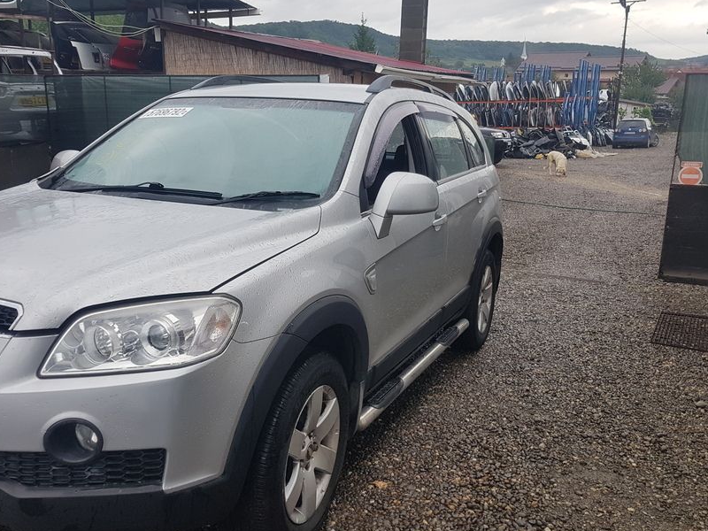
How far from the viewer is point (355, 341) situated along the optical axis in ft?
9.83

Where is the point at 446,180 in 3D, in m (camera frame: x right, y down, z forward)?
(0.55, -0.51, 4.32)

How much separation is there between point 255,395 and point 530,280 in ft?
19.2

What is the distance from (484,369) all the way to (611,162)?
23.7 meters

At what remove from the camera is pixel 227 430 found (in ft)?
7.36

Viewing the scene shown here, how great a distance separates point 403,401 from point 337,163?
69.7 inches

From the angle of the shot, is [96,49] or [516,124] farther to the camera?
[516,124]

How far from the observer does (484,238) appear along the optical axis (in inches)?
197

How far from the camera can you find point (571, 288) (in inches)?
292

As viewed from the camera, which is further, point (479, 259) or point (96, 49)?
point (96, 49)

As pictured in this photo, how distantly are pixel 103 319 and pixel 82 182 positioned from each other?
5.14 feet

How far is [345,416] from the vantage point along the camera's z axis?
9.89 feet

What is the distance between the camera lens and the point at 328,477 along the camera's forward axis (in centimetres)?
296

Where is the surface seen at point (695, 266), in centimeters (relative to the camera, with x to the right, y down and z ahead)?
(347, 1, 743)

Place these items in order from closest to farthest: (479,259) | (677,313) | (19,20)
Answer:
(479,259) → (677,313) → (19,20)

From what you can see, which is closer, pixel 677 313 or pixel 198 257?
pixel 198 257

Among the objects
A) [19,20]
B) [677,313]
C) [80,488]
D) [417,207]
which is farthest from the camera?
[19,20]

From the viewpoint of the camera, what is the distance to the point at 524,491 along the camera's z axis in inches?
134

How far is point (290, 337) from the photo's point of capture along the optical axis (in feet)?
8.10

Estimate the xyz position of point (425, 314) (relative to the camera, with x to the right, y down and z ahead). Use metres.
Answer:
(0.39, 0.27, 3.96)

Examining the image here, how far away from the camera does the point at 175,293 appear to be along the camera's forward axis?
7.30 ft

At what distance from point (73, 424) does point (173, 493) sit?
1.19 ft

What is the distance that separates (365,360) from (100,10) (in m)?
20.3
